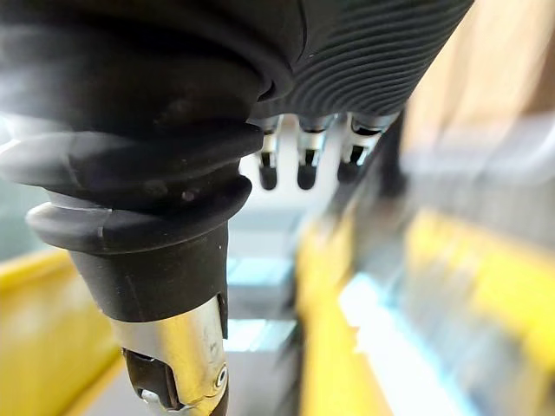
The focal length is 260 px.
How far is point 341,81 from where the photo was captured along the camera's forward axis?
82 mm

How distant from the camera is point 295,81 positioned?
0.247 feet

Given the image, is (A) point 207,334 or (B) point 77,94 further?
(A) point 207,334

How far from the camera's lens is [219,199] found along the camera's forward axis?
6.4cm

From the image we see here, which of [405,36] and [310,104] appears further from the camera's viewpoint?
[310,104]

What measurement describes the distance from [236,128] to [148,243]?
32 millimetres

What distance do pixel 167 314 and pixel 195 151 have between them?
0.049 m

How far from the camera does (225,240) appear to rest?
0.078 m

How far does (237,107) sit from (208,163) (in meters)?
0.016

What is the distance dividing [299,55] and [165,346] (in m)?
0.089

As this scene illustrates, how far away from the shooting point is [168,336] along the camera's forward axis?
0.254ft

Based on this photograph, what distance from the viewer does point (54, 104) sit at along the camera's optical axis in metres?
0.043

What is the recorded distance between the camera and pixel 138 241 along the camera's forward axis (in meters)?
0.054

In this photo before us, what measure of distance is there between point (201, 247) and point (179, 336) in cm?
3.1

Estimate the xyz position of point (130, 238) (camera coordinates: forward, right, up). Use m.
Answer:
(0.054, -0.029, -0.004)

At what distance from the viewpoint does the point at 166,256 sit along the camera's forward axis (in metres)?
0.063

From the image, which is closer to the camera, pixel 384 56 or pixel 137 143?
pixel 137 143

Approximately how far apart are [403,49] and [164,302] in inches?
3.83

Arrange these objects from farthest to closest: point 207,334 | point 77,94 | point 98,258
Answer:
point 207,334, point 98,258, point 77,94

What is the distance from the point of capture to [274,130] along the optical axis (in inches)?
5.49

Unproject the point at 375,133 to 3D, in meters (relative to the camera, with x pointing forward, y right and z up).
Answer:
(0.140, 0.056, 0.045)

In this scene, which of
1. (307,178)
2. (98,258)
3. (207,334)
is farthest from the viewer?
(307,178)

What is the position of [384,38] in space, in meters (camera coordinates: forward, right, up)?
(0.068, 0.030, 0.047)
